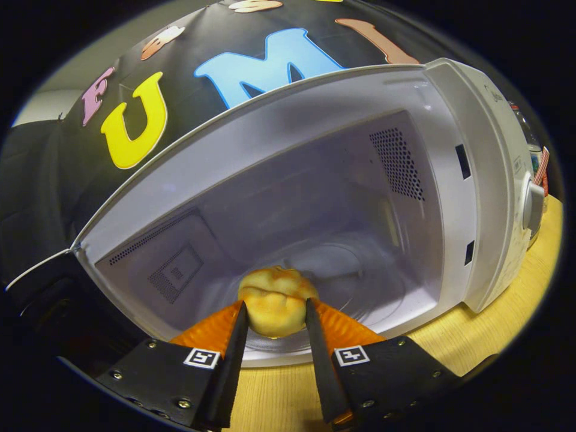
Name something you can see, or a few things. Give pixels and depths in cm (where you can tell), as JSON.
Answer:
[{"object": "light wooden table", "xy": [500, 324]}, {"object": "door", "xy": [41, 267]}, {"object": "perforated vent panel", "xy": [398, 162], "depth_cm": 12.3}, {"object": "food", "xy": [276, 300], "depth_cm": 12.4}, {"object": "round glass turntable", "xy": [350, 270]}, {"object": "knob", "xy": [533, 207]}]

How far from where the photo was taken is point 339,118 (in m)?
0.076

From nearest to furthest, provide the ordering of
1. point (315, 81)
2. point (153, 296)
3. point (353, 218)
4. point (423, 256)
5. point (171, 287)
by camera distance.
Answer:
point (315, 81), point (423, 256), point (153, 296), point (171, 287), point (353, 218)

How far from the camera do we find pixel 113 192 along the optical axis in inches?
17.04

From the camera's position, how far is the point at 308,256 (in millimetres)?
305

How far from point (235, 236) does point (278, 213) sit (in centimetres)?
9.4

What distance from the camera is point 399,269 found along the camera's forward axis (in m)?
0.192

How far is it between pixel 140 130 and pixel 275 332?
2.019 ft

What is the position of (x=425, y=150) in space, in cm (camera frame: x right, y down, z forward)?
(7.7, -4.2, 8.3)

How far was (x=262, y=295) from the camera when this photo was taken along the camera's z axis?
0.127 meters

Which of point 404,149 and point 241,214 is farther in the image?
point 241,214

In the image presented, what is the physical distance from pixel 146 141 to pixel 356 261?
585mm

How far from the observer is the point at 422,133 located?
0.079 meters

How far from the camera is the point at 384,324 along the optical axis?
0.447 feet

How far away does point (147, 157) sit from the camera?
40.9 centimetres

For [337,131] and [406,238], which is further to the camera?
[406,238]

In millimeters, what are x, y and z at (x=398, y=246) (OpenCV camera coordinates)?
(121, 36, 188)

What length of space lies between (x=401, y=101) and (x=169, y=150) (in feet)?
0.390
